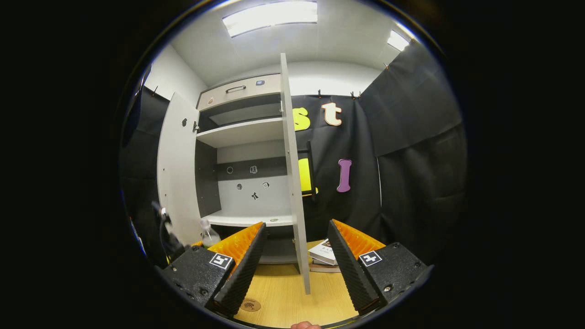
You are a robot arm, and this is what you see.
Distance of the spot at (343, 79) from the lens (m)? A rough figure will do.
Looks like 1.11 m.
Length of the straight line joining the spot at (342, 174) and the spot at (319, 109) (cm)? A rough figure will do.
67 cm
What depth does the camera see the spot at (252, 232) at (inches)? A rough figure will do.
5 in from the camera.
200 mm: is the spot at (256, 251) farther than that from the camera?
No
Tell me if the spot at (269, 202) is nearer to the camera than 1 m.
Yes
